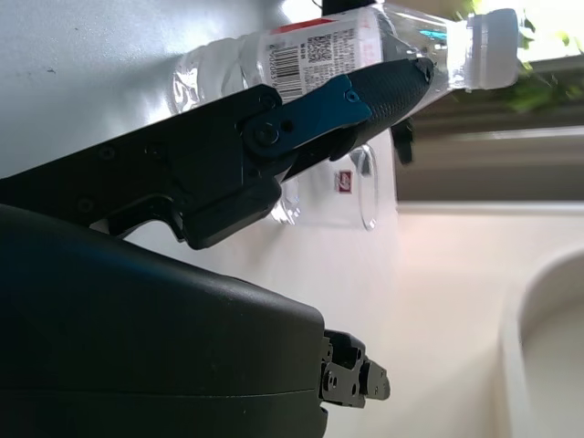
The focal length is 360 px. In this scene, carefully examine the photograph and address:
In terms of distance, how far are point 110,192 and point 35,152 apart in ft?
0.317

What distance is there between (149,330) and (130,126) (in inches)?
5.74

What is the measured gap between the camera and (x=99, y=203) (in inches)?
2.66

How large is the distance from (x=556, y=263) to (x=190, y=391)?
32.19 inches

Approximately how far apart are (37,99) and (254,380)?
0.137 metres

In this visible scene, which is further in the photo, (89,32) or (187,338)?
(89,32)

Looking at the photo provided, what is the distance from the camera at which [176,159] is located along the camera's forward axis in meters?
0.074

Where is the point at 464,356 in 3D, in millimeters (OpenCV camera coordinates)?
(332, 276, 720)

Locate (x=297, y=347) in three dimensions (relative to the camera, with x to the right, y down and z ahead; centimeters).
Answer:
(-0.1, 2.9, 8.2)

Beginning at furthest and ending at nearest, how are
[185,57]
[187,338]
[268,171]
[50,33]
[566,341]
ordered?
1. [566,341]
2. [185,57]
3. [50,33]
4. [268,171]
5. [187,338]

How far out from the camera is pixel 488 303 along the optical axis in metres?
0.819

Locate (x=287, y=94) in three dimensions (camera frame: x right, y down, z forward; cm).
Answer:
(-0.6, -5.9, 17.0)

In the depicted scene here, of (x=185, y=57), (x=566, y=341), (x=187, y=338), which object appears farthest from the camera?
(x=566, y=341)

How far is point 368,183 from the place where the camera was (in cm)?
27.8

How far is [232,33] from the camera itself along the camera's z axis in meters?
0.241

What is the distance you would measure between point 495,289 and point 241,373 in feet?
3.029

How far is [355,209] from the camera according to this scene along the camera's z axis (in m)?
0.266

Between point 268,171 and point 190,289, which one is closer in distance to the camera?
point 190,289

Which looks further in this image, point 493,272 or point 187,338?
point 493,272

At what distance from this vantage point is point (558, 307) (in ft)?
2.424

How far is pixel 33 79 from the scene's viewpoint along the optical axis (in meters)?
0.134

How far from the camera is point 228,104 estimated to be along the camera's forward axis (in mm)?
81

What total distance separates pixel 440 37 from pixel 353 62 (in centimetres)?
3.9
